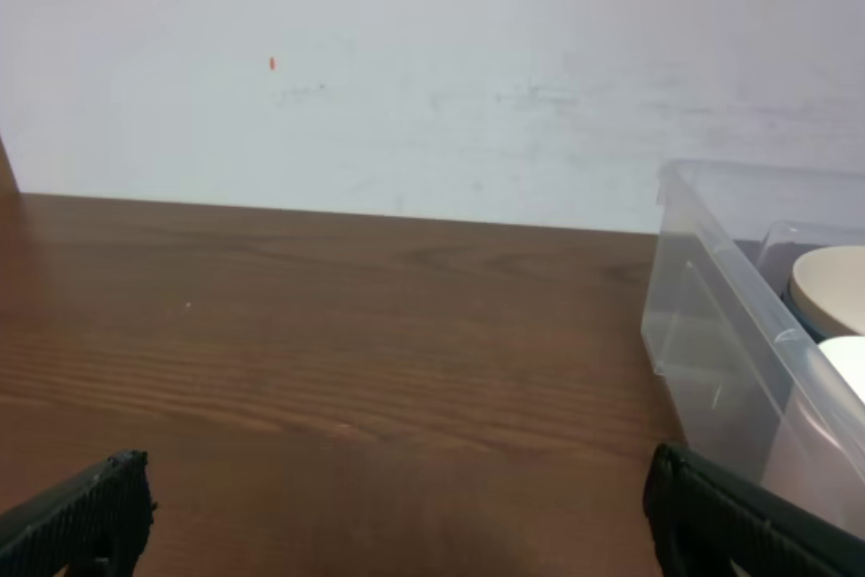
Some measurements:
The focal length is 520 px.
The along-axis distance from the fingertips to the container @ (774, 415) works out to 9.6 cm.
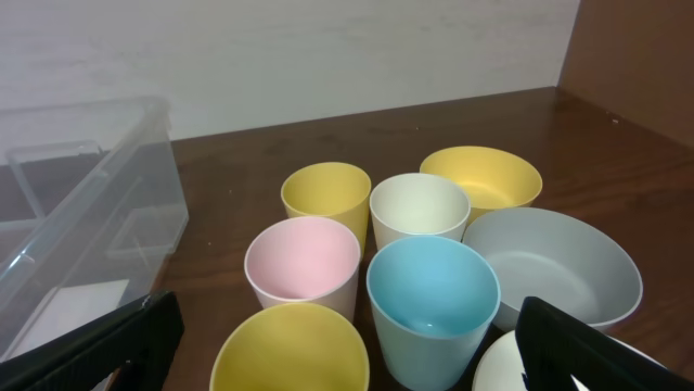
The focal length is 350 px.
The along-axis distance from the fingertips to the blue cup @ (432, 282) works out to 13.1 cm.
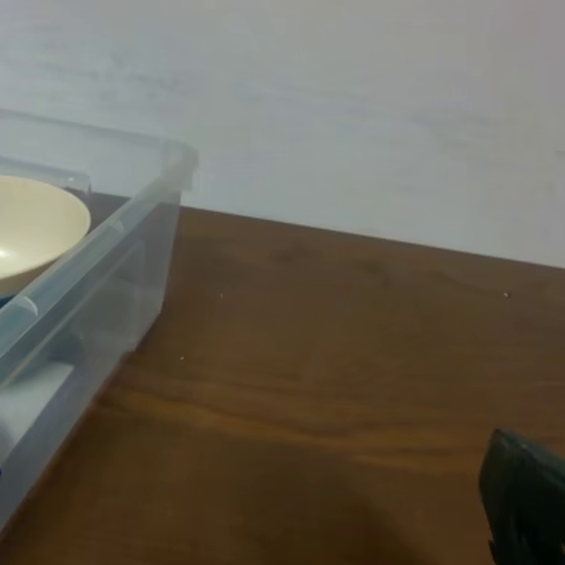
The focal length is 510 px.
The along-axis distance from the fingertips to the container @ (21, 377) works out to 10.3 cm.
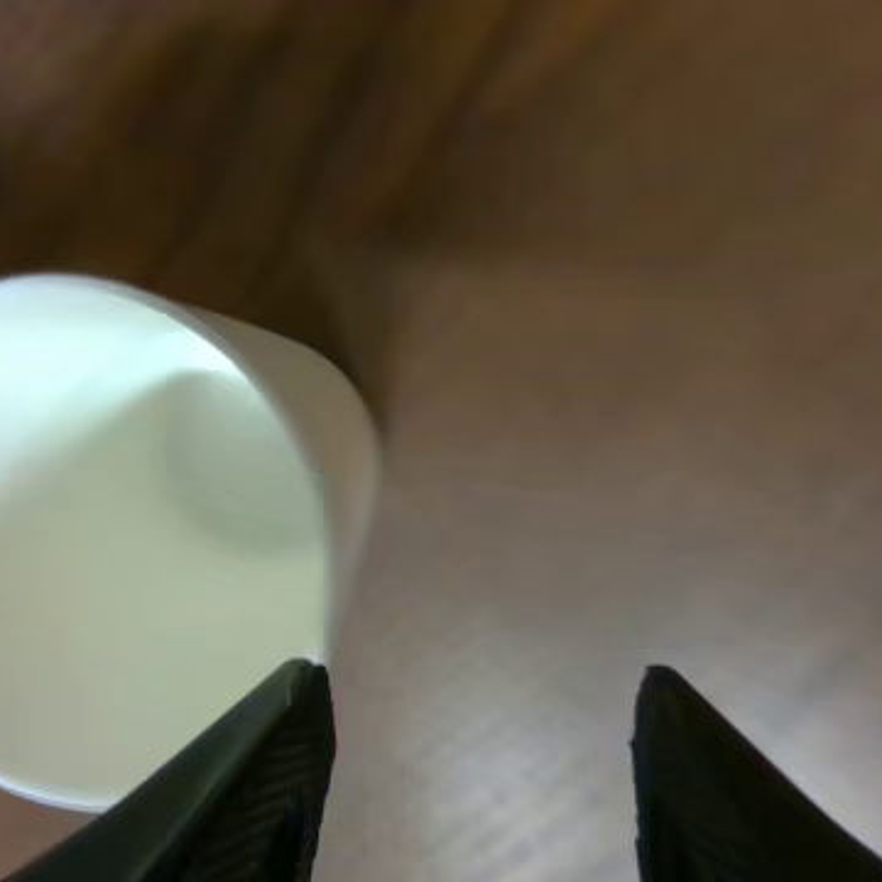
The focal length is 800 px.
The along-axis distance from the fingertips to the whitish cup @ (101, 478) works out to 8.3 cm.
